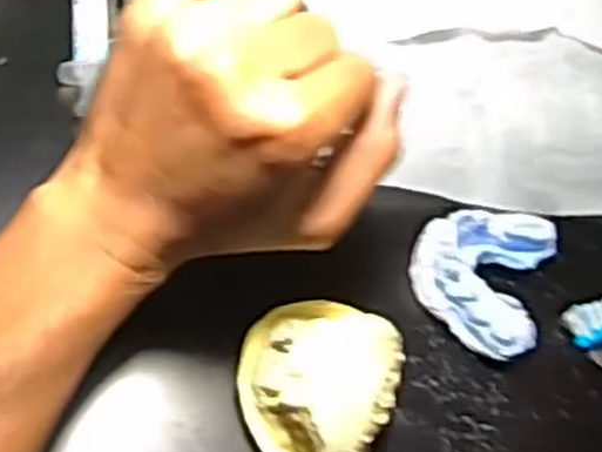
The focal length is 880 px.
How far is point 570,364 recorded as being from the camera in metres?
0.425

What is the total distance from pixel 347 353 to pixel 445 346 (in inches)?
2.88

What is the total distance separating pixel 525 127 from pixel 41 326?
0.267m

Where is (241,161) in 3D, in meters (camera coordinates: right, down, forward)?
(-0.020, -0.020, 0.279)

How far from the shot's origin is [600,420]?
0.418 metres

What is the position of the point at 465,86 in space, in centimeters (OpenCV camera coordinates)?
(7.5, -6.9, 46.0)

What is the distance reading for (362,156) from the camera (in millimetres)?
321

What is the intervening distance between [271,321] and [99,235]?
0.313ft

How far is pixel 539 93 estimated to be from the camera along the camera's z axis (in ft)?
1.533

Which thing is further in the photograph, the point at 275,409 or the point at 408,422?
the point at 408,422

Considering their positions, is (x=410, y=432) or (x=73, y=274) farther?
(x=410, y=432)

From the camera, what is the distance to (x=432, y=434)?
1.288ft

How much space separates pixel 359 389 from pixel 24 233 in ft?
0.456

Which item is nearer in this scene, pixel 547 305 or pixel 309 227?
pixel 309 227

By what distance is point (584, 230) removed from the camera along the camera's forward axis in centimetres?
45.8

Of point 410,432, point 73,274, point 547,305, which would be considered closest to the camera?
point 73,274

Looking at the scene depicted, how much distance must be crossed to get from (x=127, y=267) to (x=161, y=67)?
0.231 feet

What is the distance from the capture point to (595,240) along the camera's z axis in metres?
0.457

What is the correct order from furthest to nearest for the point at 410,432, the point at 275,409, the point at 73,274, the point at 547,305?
the point at 547,305 > the point at 410,432 > the point at 275,409 > the point at 73,274

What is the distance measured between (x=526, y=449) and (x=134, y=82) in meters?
0.229

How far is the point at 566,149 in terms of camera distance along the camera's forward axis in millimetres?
455

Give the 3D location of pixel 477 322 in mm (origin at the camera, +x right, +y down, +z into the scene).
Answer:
(68, 39, 403)

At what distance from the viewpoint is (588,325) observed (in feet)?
1.395
